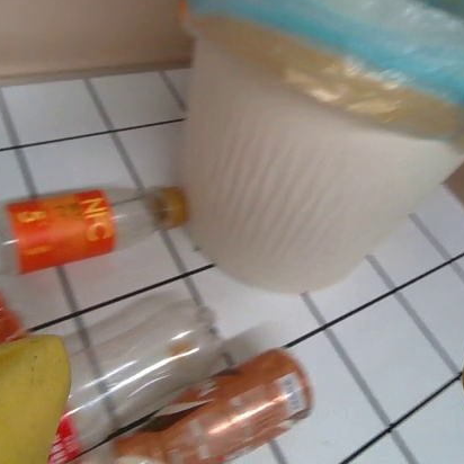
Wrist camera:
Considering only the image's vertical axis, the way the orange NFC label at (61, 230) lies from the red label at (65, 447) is up.
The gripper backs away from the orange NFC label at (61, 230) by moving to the right.
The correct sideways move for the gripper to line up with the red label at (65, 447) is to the left.
